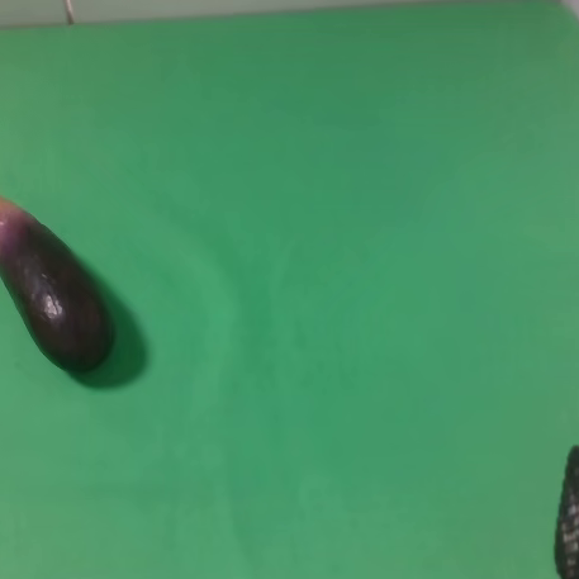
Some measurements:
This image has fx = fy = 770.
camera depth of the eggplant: 0.41 m
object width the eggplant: 0.04 m
